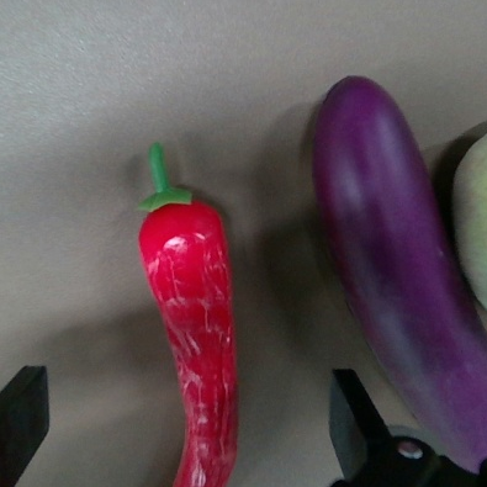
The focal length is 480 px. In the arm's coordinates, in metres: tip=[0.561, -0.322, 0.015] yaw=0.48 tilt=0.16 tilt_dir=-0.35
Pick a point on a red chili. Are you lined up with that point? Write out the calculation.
Red chili: at (190, 323)
Where the gripper would land: (190, 376)
Gap right in the picture ≈ 0.000 m
Gap up in the picture ≈ 0.020 m
Picture right, in the arm's axes = (cos(yaw), sin(yaw)) = (cos(0.48), sin(0.48)) = (0.887, 0.462)
Picture up, in the arm's axes = (-sin(yaw), cos(yaw)) = (-0.462, 0.887)
Move = gap right × picture right + gap up × picture up = 0.000 × (0.887, 0.462) + 0.020 × (-0.462, 0.887) = (-0.009, 0.018) m
Target = tip + move = (0.561, -0.322) + (-0.009, 0.018) = (0.552, -0.304) m
Length of the move = √((-0.009)² + 0.018²) = 0.02012 m
Lined up (within 0.02 m)? 0.02012 ≥ 0.02, so no
